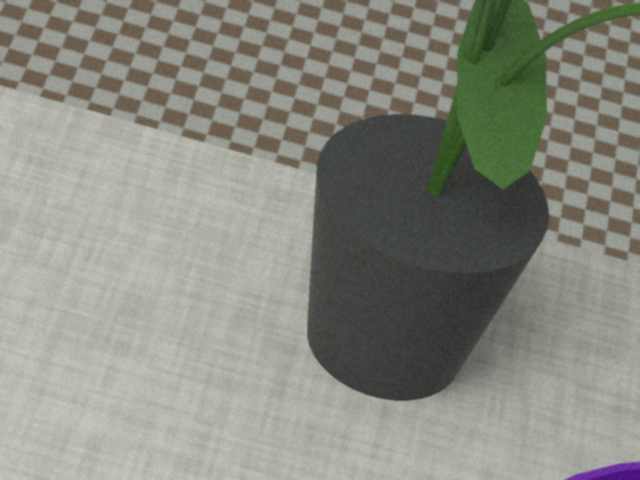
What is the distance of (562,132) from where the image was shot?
2.479 meters

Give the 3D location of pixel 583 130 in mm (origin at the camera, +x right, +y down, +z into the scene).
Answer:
(276, -115, 2489)

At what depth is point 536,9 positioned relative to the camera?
263.9 cm

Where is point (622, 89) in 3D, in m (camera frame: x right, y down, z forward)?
(0.326, -0.162, 2.560)

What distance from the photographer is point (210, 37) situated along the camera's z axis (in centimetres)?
247.0

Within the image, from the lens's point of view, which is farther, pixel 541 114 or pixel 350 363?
pixel 350 363

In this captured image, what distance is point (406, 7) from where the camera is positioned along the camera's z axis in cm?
258.8

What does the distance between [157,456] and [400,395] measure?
0.096 meters

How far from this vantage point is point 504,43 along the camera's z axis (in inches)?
30.72

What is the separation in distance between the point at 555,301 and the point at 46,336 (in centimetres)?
20.0

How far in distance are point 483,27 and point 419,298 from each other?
97 mm

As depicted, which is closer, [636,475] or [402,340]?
[636,475]

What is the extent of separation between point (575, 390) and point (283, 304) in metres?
0.112

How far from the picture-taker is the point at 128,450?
2.631ft

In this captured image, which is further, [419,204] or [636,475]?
[419,204]

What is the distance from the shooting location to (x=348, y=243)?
79.9 centimetres

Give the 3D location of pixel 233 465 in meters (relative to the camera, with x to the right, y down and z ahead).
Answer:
(-0.029, 0.077, 0.807)

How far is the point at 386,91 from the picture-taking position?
2466mm

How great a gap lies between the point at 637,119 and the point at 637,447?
1.695 m

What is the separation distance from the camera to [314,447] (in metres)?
0.822

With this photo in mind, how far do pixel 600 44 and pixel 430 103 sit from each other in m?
0.255
